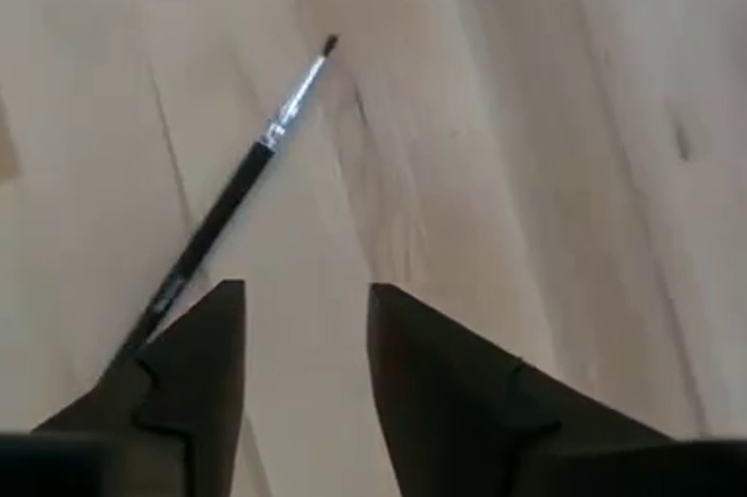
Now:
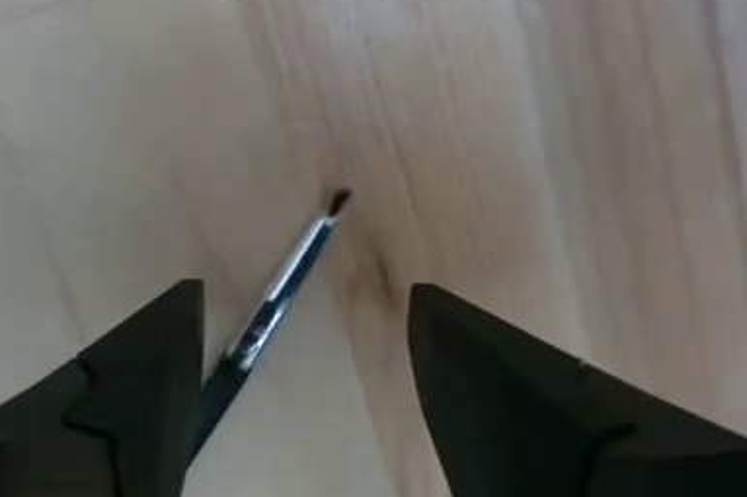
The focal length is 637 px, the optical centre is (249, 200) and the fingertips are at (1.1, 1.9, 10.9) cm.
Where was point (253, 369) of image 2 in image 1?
[275, 152]
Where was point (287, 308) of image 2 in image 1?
[296, 116]
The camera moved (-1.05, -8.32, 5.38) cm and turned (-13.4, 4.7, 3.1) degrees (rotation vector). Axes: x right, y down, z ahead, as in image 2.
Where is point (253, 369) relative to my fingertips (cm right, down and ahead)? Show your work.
Same point in image 1: (275, 152)
Lens distortion: small
Without the rotation = (275, 152) rotated by (13.4, -4.7, -3.1) degrees = (216, -3)
Disparity in y = -3 − 369 = -372 px
Pixels from centre = -3 − 200 = -203 px
Depth = (focal length × move down − pixels from centre × move ahead) / disparity = (637 × (-8.32) − (-203) × 5.38) / (-372) = (-5299.84 − (-1092.14)) / (-372) = -4207.7 / (-372) = 11.3 cm
Right of the camera = (x − centre x) × depth / focal length = (253 − 249) × 11.3 / 637 = 0.1 cm
Down from the camera = (y − centre y) × depth / focal length = (369 − 200) × 11.3 / 637 = 3.0 cm
Offset = (right, down, depth) − fingertips = (0.1, 3.0, 11.3) − (1.1, 1.9, 10.9) = (-1.0, 1.1, 0.4) cm
If I closed now, would that point be between the fingertips? maybe
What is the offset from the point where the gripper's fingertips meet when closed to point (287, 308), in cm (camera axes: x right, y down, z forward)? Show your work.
Same point in image 1: (296, 116)
Lens distortion: small
Without the rotation = (296, 116) rotated by (13.4, -4.7, -3.1) degrees = (236, -44)
Disparity in y = -44 − 308 = -352 px
Pixels from centre = -44 − 200 = -244 px
Depth = (focal length × move down − pixels from centre × move ahead) / disparity = (637 × (-8.32) − (-244) × 5.38) / (-352) = (-5299.84 − (-1312.72)) / (-352) = -3987.12 / (-352) = 11.3 cm
Right of the camera = (x − centre x) × depth / focal length = (287 − 249) × 11.3 / 637 = 0.7 cm
Down from the camera = (y − centre y) × depth / focal length = (308 − 200) × 11.3 / 637 = 1.9 cm
Offset = (right, down, depth) − fingertips = (0.7, 1.9, 11.3) − (1.1, 1.9, 10.9) = (-0.4, 0.0, 0.4) cm
If I closed now, would that point be between the fingertips? yes
